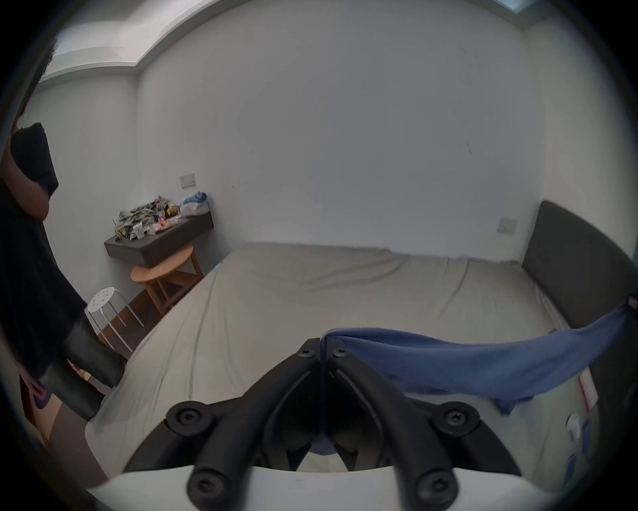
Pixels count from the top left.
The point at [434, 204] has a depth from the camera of 893 mm.
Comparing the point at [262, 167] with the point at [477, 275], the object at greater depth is the point at [262, 167].
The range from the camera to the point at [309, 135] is 860 mm.
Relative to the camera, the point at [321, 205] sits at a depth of 1050 mm.
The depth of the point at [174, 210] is 1062 mm.
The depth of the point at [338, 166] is 918 mm.
